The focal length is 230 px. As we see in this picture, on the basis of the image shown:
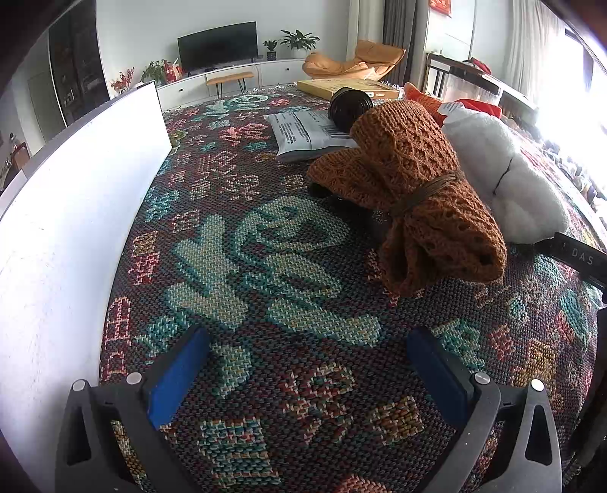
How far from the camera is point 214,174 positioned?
188 mm

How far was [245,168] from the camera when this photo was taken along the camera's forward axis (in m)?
0.193

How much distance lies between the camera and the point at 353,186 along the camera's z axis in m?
0.111

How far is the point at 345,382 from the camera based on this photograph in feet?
0.312

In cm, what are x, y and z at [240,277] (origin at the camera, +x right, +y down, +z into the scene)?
(-3.7, 0.9, 12.7)

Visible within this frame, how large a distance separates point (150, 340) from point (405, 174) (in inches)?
5.95

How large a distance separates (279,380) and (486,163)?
19.0 cm

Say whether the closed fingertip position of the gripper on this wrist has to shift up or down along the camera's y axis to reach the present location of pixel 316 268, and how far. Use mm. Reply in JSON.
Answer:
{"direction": "up", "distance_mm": 30}

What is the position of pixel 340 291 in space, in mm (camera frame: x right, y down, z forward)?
(18, 17, 123)

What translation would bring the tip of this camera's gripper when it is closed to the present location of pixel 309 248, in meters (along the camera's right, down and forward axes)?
(0.002, -0.042, 0.010)

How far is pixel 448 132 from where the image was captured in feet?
0.476

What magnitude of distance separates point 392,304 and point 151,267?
15.1cm

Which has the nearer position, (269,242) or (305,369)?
(305,369)

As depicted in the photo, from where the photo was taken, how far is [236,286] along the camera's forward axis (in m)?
0.124

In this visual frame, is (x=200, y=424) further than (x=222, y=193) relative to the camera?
No

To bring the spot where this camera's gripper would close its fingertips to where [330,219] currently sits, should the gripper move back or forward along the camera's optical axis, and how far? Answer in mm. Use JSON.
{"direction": "forward", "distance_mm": 25}

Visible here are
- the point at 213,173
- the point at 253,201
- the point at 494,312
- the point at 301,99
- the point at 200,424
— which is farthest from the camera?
the point at 301,99

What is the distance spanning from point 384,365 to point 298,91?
48.0 centimetres

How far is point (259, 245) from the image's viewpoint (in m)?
0.141

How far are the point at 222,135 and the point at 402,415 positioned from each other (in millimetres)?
308

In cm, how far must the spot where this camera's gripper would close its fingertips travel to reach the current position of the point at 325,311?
1.9

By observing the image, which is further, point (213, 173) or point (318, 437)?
point (213, 173)

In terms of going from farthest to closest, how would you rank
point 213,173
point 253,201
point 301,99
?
point 301,99 > point 213,173 > point 253,201

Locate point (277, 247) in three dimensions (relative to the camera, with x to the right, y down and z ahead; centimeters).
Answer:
(-1.8, -0.8, 14.1)

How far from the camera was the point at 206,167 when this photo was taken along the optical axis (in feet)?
0.648

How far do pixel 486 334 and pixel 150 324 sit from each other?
196 mm

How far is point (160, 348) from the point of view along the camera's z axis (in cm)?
10.0
